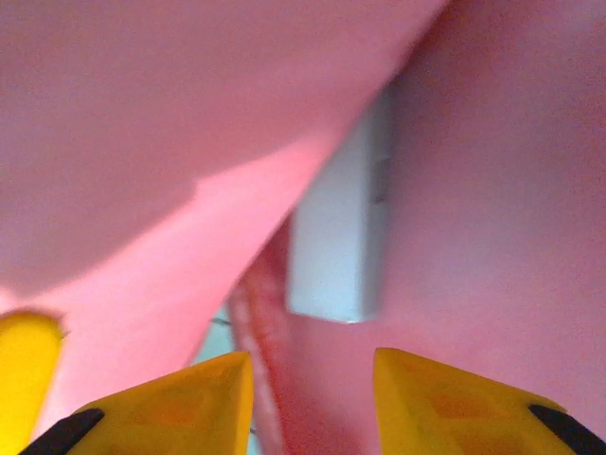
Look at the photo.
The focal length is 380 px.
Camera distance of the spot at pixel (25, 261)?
Around 0.096 m.
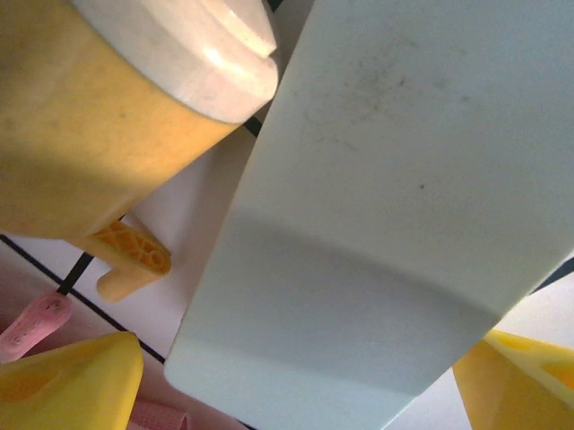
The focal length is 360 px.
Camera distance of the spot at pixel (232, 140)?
Around 0.096 m.
